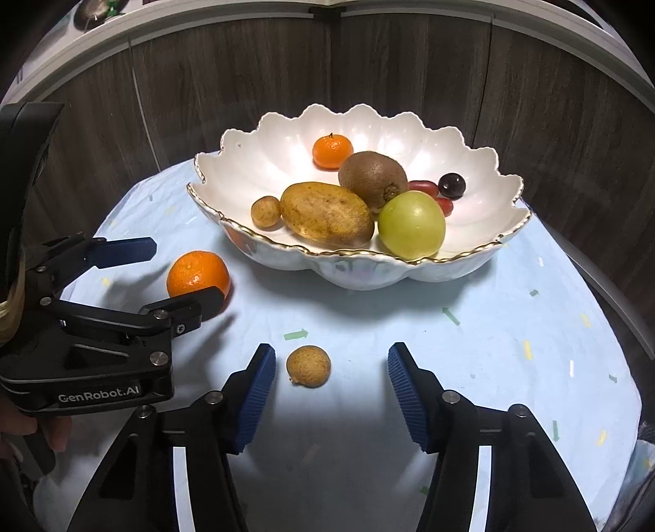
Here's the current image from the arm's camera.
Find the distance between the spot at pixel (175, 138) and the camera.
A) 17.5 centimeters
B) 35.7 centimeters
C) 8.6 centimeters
B
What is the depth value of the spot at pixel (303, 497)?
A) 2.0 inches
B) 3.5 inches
B
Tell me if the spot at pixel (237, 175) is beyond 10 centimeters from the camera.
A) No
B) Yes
B
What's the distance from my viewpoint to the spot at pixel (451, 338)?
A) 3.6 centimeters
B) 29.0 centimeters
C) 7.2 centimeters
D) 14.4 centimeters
D
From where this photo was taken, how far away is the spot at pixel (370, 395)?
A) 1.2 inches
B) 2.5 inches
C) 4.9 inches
C
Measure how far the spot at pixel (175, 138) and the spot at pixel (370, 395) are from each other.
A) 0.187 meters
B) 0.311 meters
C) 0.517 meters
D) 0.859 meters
C
